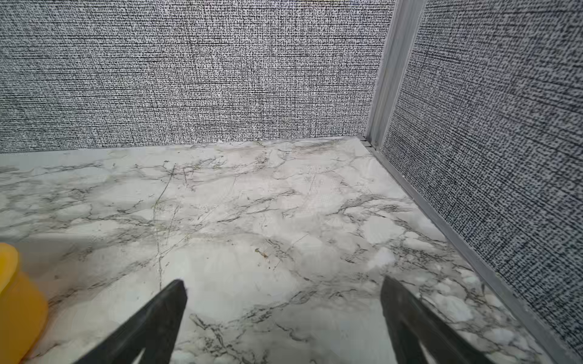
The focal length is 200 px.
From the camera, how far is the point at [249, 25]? Around 39.4 cm.
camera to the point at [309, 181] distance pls Looks like 36.0 cm.
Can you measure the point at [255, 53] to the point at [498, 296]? About 49.6 cm apart.
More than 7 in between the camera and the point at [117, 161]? yes
